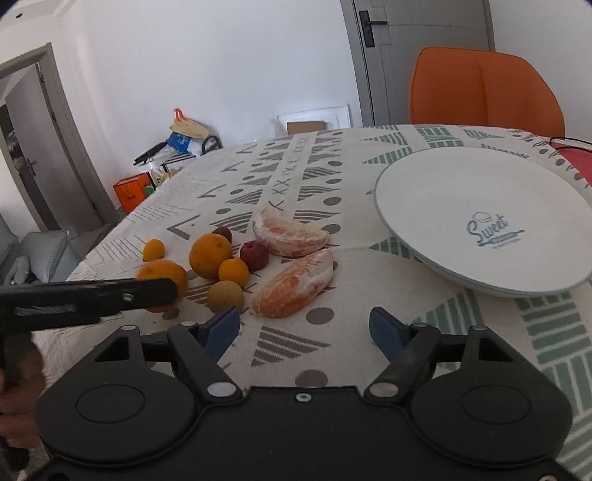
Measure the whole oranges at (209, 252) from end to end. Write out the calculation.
Physical size: about 3.8 cm
Edge pixels: (197, 274), (221, 235)
Size in the image = sqrt((221 - 197)^2 + (274 - 235)^2) = 46 px
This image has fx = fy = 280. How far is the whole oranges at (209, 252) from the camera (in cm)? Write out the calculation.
Distance = focal length * physical size / size in the image = 280 * 3.8 / 46 = 23.1 cm
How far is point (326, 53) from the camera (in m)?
1.331
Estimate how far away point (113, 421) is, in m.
0.037
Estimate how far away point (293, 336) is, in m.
0.171
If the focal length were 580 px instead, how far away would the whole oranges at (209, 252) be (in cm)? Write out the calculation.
Distance = focal length * physical size / size in the image = 580 * 3.8 / 46 = 47.9 cm
